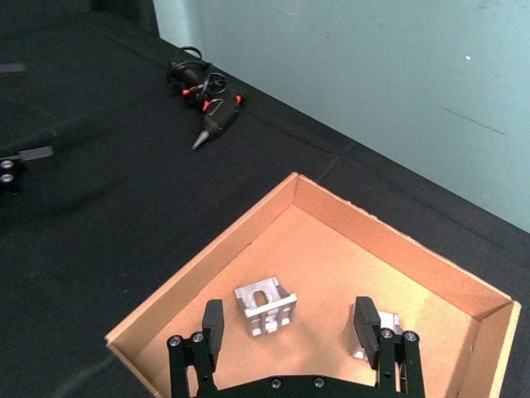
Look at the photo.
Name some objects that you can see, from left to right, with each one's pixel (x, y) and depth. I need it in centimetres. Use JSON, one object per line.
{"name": "silver metal bracket", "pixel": [278, 312], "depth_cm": 22.0}
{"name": "cardboard box", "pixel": [323, 248], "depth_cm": 29.8}
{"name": "silver metal bracket", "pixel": [390, 321], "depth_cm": 24.9}

